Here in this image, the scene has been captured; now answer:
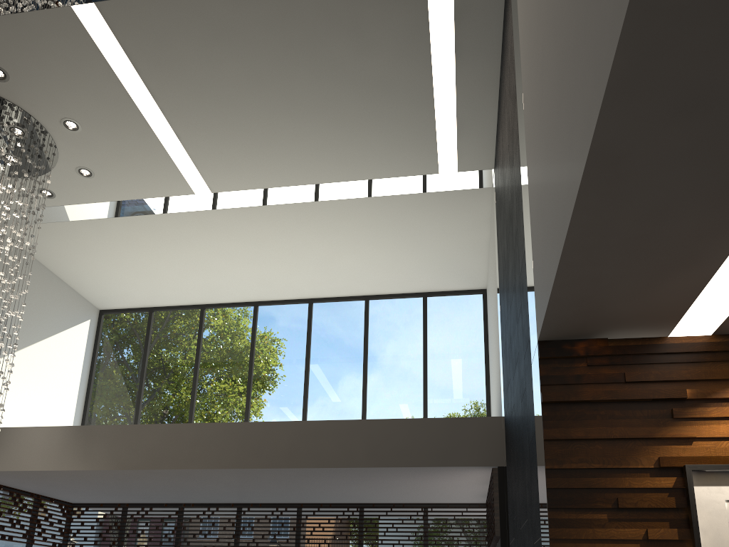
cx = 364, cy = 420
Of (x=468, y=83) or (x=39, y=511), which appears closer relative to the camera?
(x=468, y=83)

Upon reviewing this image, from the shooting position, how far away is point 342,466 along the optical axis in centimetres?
613

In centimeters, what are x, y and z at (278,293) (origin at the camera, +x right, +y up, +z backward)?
(-130, 192, -922)

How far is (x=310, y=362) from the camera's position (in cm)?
908

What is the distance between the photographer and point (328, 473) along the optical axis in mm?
6438

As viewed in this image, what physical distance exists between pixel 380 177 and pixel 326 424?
275 cm

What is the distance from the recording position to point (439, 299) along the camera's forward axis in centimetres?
904

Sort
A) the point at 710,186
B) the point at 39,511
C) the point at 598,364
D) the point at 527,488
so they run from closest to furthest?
the point at 710,186, the point at 598,364, the point at 527,488, the point at 39,511

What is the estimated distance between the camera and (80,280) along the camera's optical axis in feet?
29.6

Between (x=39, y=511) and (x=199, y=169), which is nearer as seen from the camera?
(x=199, y=169)

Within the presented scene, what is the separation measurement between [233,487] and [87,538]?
2.97 metres

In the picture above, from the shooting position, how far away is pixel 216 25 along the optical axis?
4.94m

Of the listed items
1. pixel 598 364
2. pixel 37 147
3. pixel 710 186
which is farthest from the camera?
pixel 37 147

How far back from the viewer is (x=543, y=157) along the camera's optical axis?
108 inches

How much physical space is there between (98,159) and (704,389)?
6.27m

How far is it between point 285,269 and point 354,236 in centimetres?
130

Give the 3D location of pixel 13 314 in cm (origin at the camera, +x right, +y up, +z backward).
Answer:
(-323, 98, -565)

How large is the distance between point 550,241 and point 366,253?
5.77m

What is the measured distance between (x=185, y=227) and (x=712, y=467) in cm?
673

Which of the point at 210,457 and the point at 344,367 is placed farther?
the point at 344,367

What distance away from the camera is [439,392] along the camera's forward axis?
28.3 feet

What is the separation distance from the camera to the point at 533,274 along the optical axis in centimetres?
321

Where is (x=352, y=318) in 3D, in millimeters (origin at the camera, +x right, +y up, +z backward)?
(-176, 1539, -9175)
